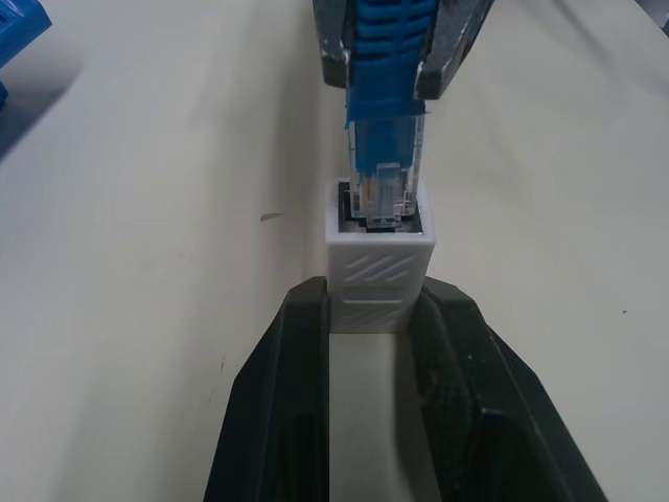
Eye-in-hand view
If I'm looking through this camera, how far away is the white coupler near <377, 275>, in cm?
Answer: 8.2 centimetres.
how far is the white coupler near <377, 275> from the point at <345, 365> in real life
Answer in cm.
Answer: 2.8 centimetres.
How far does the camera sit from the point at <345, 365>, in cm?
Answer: 9.8 centimetres.
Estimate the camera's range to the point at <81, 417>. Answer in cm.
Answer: 9.6 centimetres.
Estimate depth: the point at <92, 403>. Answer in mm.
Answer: 97 millimetres.
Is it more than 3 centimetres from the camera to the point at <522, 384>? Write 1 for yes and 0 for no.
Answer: 1
